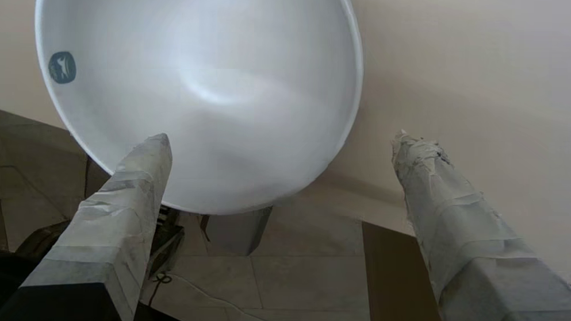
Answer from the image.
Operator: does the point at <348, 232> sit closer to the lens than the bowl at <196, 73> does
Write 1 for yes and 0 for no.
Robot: 0
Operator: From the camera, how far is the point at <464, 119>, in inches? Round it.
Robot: approx. 7 inches
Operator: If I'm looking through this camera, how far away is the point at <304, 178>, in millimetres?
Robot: approx. 147 millimetres
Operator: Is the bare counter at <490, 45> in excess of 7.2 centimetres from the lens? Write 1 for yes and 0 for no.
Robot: 1
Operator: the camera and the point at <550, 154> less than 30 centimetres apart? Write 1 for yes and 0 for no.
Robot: 1
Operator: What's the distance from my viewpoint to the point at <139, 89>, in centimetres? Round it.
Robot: approx. 16 centimetres
